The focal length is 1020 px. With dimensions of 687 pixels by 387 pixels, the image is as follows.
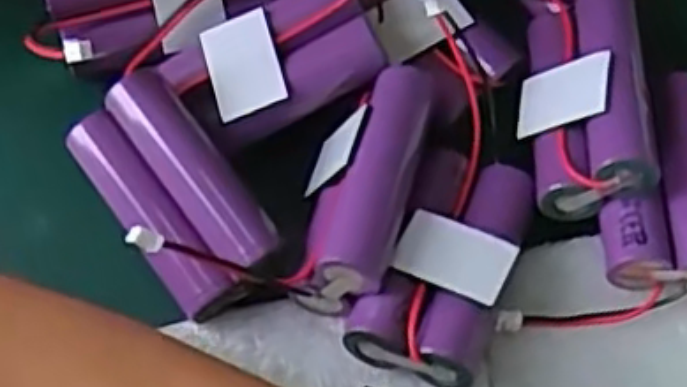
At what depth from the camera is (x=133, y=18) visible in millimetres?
312

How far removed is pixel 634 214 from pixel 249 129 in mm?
111

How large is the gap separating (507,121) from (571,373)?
0.248 feet

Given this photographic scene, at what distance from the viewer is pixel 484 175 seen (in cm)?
29.2

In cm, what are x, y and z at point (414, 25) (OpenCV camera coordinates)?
(2.1, -5.0, 30.7)

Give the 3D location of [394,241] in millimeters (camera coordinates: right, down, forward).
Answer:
(14, 13, 274)

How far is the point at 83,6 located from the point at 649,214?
0.18 m

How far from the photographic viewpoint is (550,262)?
0.968 feet

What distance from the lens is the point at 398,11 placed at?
1.019ft

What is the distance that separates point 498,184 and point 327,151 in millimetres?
51

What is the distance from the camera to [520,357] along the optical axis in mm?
276

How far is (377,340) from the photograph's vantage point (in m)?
0.26

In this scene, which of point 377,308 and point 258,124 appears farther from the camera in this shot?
point 258,124

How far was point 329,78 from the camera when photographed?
295 millimetres

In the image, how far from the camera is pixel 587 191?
0.924 feet

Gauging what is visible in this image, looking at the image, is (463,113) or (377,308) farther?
(463,113)

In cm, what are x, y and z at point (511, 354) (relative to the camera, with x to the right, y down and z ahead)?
(4.5, 4.3, 27.6)

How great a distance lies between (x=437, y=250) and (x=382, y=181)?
0.02 metres

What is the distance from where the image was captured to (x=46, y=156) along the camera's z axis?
0.32 metres

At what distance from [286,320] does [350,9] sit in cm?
9.1
